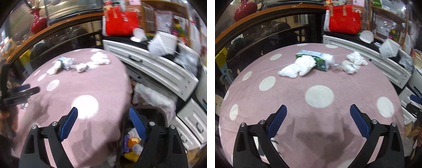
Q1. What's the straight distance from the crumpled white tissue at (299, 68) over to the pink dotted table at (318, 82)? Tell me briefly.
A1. Looks like 7 centimeters.

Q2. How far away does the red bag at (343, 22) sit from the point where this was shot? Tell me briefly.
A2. Maybe 45 centimeters.

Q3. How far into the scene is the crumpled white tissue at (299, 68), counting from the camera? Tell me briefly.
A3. Somewhere near 23 centimeters.

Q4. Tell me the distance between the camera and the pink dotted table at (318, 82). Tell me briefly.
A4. Depth: 23 centimeters.

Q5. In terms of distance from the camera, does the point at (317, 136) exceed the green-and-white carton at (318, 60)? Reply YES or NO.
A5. NO

